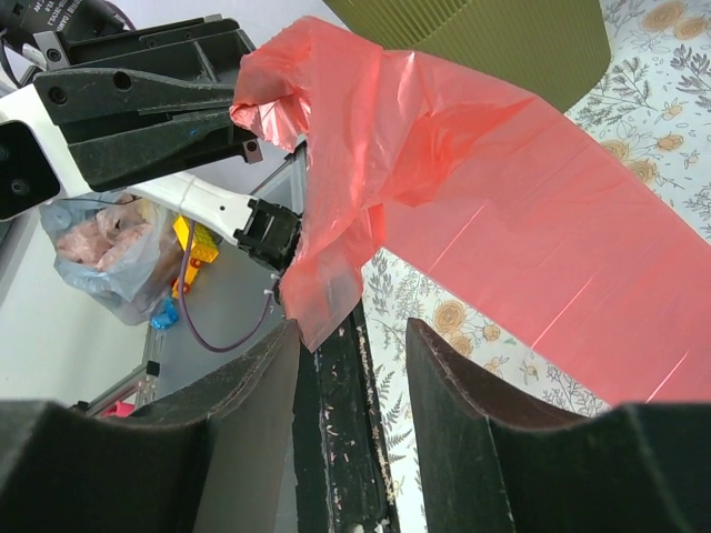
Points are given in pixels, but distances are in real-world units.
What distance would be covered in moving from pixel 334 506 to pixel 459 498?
1.575 feet

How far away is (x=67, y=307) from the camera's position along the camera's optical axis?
84.92 inches

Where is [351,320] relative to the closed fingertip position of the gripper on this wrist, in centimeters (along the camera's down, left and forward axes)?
(4.9, 0.5, 45.6)

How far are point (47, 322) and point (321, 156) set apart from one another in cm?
244.3

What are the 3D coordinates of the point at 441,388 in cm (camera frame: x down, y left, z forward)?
(2.4, -1.8, 9.0)

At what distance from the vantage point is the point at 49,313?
2094mm

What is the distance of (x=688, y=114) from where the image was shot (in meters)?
0.418

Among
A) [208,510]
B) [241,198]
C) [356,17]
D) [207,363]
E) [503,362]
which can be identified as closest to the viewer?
[208,510]

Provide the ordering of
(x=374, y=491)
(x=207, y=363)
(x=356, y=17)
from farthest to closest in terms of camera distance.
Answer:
1. (x=207, y=363)
2. (x=374, y=491)
3. (x=356, y=17)

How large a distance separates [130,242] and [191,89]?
81.4 centimetres

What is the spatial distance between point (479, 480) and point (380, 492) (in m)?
0.454

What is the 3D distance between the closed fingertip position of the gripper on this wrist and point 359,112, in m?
0.074

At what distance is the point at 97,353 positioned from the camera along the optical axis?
2209mm

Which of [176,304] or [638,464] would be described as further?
[176,304]

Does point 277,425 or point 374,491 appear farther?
point 374,491

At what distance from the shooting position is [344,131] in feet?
0.490

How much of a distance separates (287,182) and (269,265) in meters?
0.316

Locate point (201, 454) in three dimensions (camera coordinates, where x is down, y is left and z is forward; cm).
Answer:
(2.4, 2.0, 5.7)

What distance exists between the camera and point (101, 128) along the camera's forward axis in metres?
0.206

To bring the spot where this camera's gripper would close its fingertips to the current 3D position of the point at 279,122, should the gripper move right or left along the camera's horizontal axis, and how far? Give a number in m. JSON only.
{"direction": "left", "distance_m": 0.028}

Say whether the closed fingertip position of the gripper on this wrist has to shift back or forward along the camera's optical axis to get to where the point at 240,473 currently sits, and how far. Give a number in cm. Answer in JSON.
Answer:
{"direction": "back", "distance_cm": 7.4}

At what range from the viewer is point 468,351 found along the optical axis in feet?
1.528

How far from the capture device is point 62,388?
205.7 cm

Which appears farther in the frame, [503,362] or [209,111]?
[503,362]

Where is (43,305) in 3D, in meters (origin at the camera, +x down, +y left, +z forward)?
(0.167, 1.510, 2.089)

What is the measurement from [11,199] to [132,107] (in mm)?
84

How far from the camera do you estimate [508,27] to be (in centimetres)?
41.3
